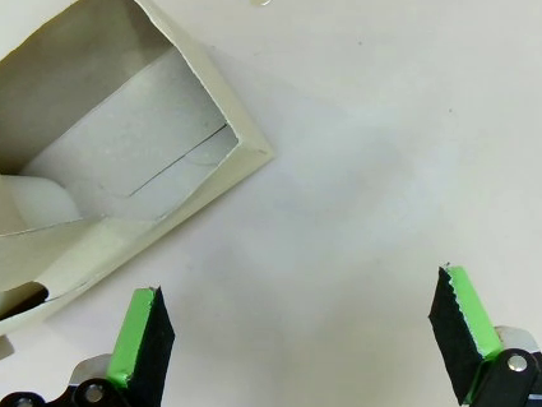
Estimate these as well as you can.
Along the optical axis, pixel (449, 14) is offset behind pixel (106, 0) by 2.3 inches.
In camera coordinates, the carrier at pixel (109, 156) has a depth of 10.0 inches.
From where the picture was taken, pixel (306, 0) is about 9.4 inches away.
